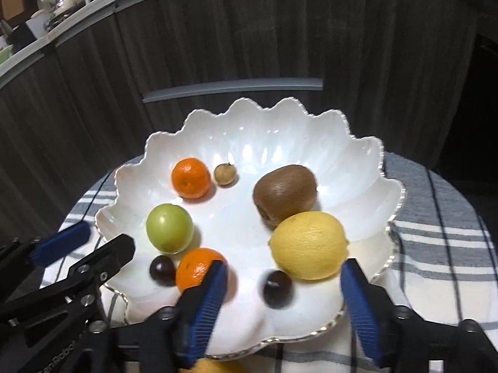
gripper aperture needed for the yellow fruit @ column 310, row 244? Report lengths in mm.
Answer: 58 millimeters, roughly.
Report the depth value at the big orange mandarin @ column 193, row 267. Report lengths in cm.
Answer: I'd estimate 17.9 centimeters.
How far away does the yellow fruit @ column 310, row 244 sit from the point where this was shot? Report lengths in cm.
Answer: That's 17.6 centimeters.
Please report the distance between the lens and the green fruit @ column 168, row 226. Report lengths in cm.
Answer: Somewhere near 20.3 centimeters.
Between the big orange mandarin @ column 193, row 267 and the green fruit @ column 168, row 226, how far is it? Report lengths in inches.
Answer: Approximately 1.9 inches.
